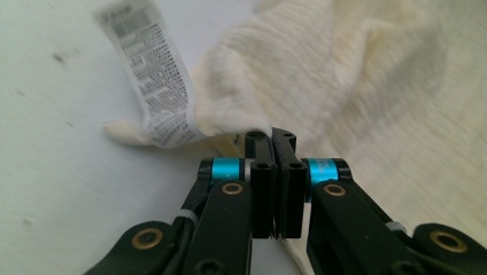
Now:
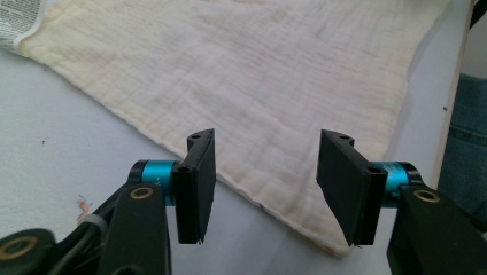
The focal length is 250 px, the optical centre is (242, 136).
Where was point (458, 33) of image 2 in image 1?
out of view
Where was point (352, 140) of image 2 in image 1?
on the gripper
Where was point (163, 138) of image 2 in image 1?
hidden
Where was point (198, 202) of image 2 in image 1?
on the gripper
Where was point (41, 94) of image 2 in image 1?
[20, 137]
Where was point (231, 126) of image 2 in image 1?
hidden
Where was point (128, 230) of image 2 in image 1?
on the gripper
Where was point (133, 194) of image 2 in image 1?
on the gripper
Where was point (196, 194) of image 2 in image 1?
on the gripper
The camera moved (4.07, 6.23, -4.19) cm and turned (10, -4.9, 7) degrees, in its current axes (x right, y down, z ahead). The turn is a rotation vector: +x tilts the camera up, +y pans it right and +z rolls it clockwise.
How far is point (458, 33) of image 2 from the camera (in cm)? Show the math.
Match in image 1: out of view, so can't triangulate
Depth by eye: about 21.5 cm
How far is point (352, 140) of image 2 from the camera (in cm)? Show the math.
Match in image 1: it moves with the camera, so can't triangulate
Depth by eye: about 9.2 cm
